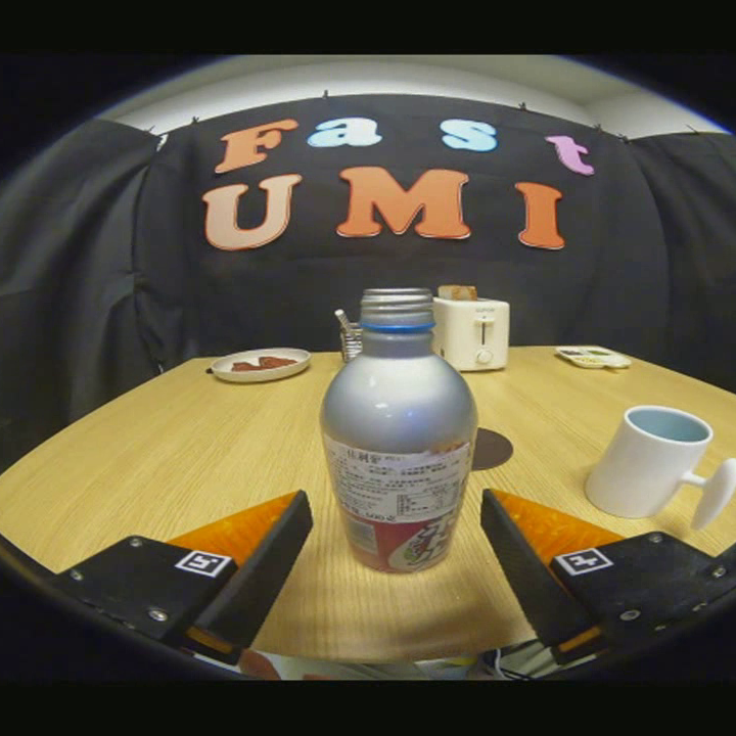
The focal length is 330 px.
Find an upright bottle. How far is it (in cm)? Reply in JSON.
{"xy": [398, 441], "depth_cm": 12.2}
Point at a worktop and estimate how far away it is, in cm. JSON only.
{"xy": [174, 449], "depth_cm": 30.8}
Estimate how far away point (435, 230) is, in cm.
71.5
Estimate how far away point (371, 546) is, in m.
0.152
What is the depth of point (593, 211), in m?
0.661
